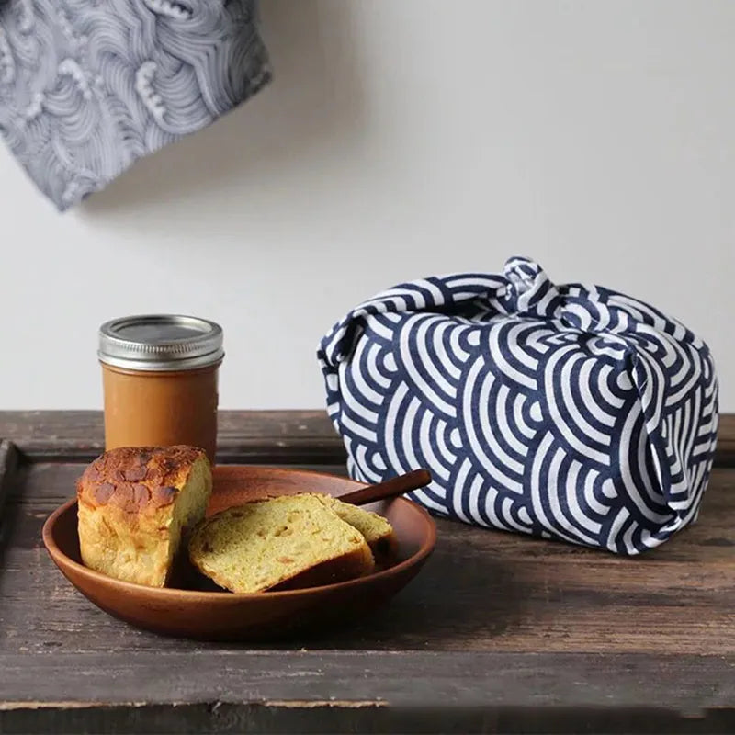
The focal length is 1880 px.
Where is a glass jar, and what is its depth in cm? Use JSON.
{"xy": [161, 380], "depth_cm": 116.0}
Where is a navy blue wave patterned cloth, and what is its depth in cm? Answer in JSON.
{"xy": [527, 406], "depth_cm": 112.4}
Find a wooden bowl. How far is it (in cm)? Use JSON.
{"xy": [247, 605], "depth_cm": 96.1}
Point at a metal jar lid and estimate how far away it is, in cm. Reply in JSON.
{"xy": [160, 343], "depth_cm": 115.2}
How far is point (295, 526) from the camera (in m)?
1.031
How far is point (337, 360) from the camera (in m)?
1.197
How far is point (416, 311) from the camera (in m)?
1.188
